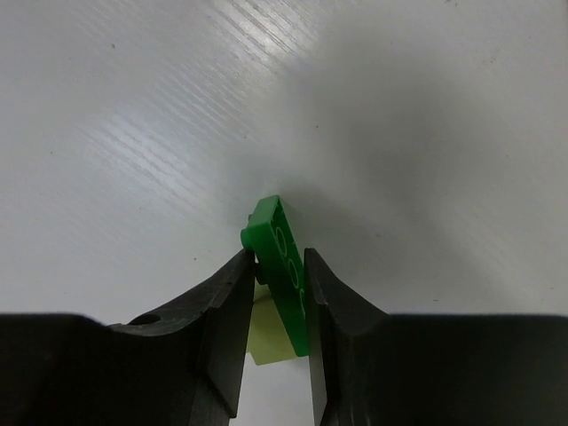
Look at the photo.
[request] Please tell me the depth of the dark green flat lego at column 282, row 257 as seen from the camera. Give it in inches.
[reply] In camera coordinates, the dark green flat lego at column 282, row 257 has a depth of 5 inches.
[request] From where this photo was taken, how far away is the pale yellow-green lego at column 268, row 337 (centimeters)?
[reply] The range from the camera to the pale yellow-green lego at column 268, row 337 is 15 centimeters.
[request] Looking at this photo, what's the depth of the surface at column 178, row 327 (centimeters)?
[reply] In camera coordinates, the surface at column 178, row 327 has a depth of 6 centimeters.
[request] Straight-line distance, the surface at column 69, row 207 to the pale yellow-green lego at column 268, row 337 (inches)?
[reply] The distance from the surface at column 69, row 207 to the pale yellow-green lego at column 268, row 337 is 4 inches.
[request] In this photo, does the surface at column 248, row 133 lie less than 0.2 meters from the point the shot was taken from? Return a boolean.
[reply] true
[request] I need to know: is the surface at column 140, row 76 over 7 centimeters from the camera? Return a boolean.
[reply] true
